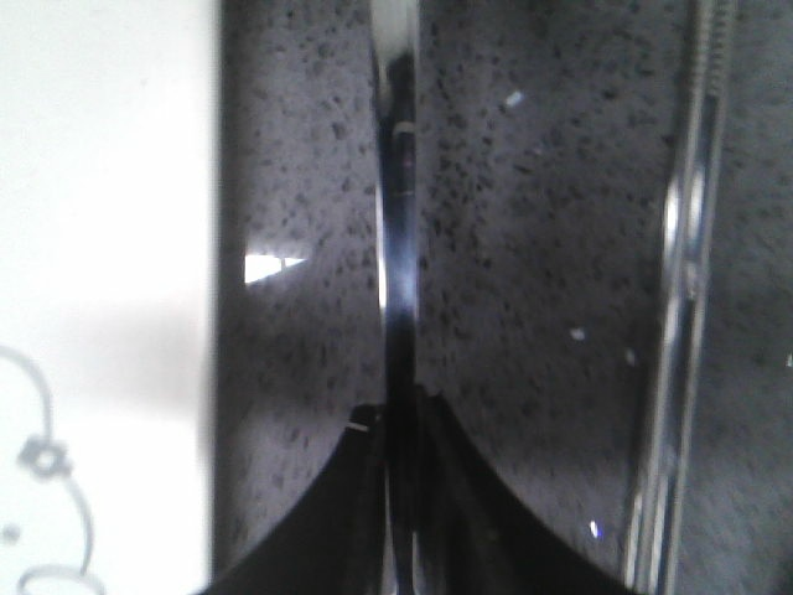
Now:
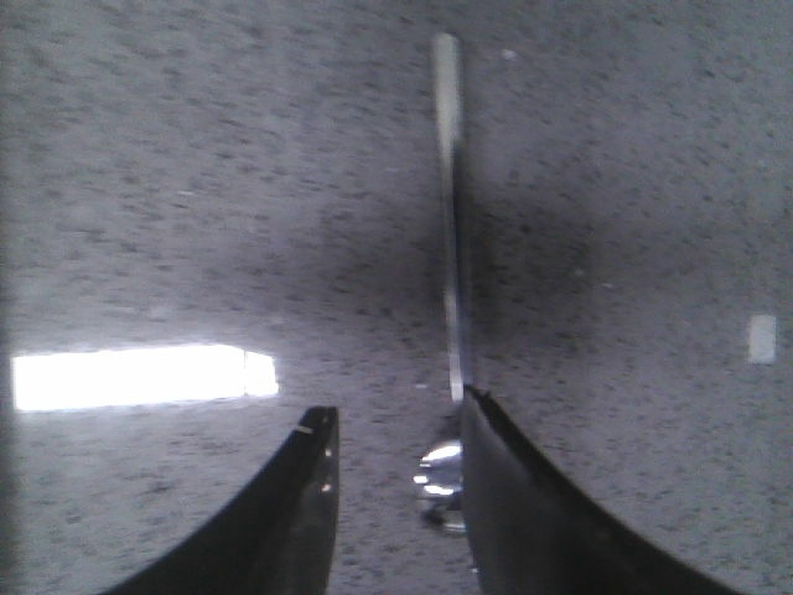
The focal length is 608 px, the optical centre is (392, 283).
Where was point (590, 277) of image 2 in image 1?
out of view
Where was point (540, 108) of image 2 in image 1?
out of view
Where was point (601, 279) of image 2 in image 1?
out of view
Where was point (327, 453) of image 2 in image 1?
on the gripper
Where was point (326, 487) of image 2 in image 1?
on the gripper
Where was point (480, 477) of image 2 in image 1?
on the gripper
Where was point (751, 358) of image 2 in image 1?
out of view
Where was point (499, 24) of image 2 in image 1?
out of view
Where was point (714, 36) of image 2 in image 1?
out of view
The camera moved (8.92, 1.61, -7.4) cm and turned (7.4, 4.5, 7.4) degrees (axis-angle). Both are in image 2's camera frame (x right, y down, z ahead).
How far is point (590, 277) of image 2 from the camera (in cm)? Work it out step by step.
In image 1: out of view, so can't triangulate
Depth by eye ≈ 23.1 cm
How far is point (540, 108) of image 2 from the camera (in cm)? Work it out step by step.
In image 1: out of view, so can't triangulate
Depth by eye ≈ 22.3 cm
